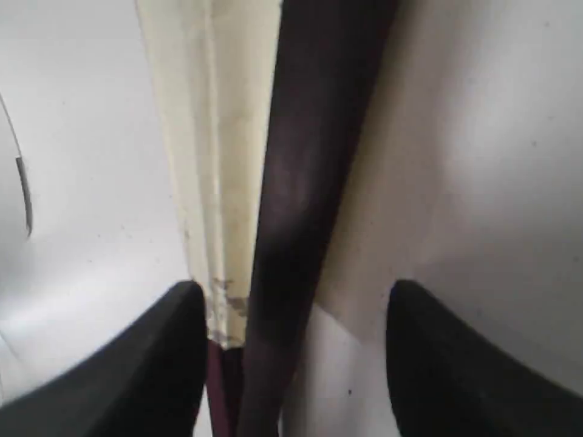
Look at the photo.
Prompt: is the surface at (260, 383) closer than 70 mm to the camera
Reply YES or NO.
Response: NO

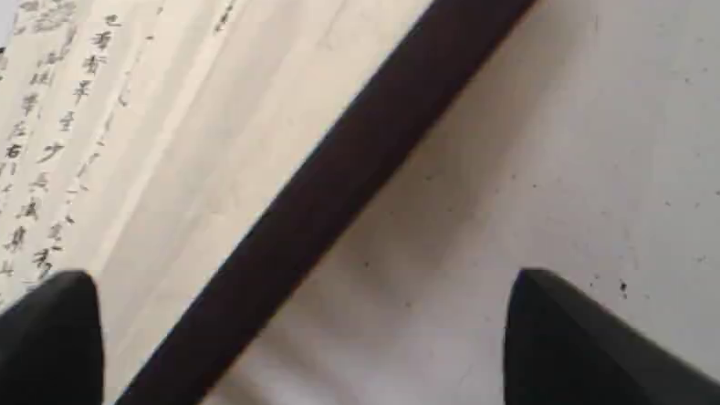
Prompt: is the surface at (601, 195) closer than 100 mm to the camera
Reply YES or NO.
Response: NO

